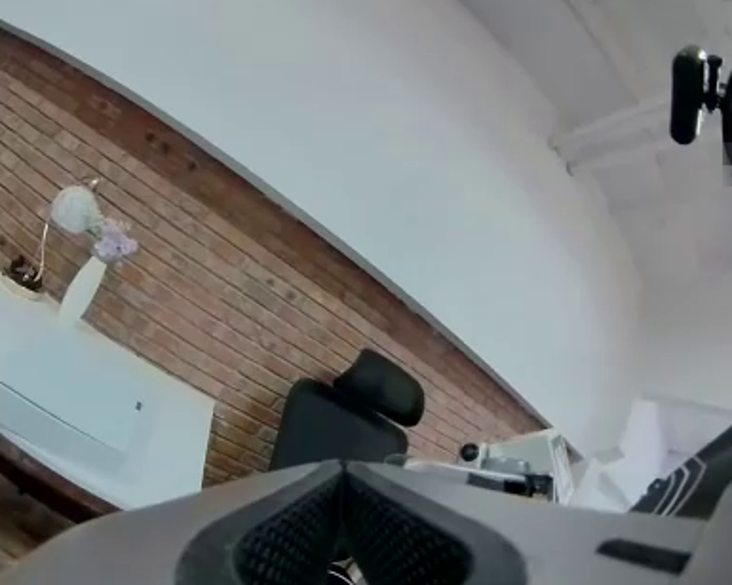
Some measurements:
[request] depth from camera for the surface at (343,321)
Reply in plain English.
[reply] The distance from the camera to the surface at (343,321) is 106.7 cm.
[request] How far apart are the surface at (430,426) and the surface at (440,245) in real space, point to point? Reply in plain English.
[reply] The direct distance between the surface at (430,426) and the surface at (440,245) works out to 81.9 cm.
[request] Give me the difference in range between the surface at (274,80) and the surface at (172,445), the first being farther. Reply in plain English.
[reply] Along the viewing axis, the surface at (274,80) lies beyond the surface at (172,445) by 34.8 cm.
[request] How far back from the lens is the surface at (430,426)? Reply in plain English.
[reply] The range from the camera to the surface at (430,426) is 124.7 cm.
[request] Tell me the distance between the surface at (398,403) and the surface at (299,282). Reply in plain English.
[reply] The actual distance between the surface at (398,403) and the surface at (299,282) is close to 54.6 cm.
[request] From the surface at (343,321), how far is the surface at (172,445)? Reply in plain English.
[reply] The straight-line distance between the surface at (343,321) and the surface at (172,445) is 70.3 cm.
[request] So how far away from us is the surface at (299,282) in this picture? Reply in plain English.
[reply] The camera sees the surface at (299,282) at a depth of 99.9 cm.
[request] Compute the depth of the surface at (440,245) in camera coordinates. Reply in plain English.
[reply] From the lens, the surface at (440,245) is about 109.6 cm away.
